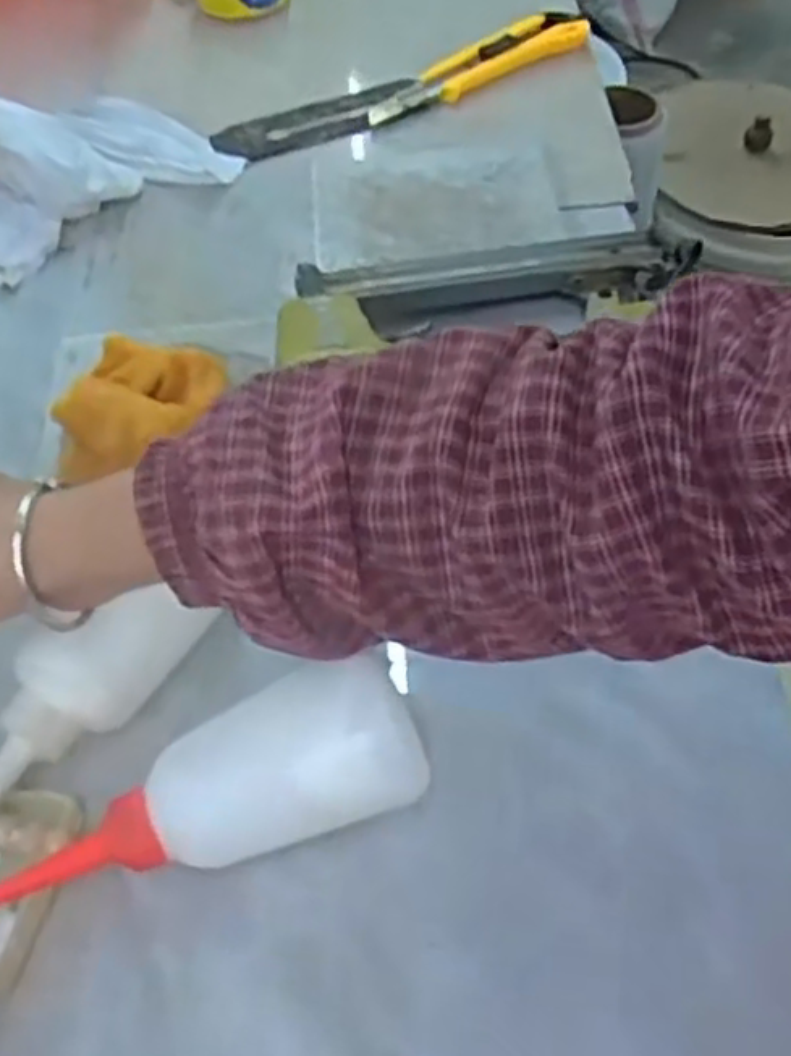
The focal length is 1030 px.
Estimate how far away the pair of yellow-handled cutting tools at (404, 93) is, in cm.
73.2
